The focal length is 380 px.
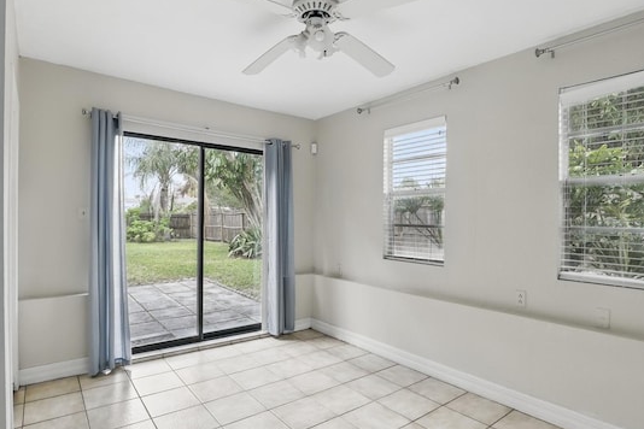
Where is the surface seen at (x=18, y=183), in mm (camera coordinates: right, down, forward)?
(-2419, -245, 2950)

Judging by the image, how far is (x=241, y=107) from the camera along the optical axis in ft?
13.8

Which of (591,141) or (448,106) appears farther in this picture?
(448,106)

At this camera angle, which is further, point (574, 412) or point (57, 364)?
point (57, 364)

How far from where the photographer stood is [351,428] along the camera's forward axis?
97.3 inches

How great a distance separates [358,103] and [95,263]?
3025mm

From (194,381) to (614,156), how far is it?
3490 millimetres

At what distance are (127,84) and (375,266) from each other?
118 inches

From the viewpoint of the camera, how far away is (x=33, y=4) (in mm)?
2222

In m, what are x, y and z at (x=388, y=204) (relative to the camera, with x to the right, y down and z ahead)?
(0.69, -0.11, 3.94)

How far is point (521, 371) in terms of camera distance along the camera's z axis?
8.99ft

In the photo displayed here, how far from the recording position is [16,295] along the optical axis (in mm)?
2757

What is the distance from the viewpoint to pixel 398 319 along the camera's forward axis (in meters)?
3.61

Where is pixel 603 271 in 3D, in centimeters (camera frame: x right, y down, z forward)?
(183, 37, 250)

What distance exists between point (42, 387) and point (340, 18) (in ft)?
11.4

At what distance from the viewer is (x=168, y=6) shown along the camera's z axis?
227 cm

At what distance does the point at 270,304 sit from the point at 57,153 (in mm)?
2555

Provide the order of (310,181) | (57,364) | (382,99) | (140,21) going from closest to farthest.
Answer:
(140,21), (57,364), (382,99), (310,181)

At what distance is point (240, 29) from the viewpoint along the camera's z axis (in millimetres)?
2537

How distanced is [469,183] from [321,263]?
2.17 m

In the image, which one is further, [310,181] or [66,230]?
[310,181]

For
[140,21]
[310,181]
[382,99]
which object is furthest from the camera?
[310,181]

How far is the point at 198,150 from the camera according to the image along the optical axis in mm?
3984
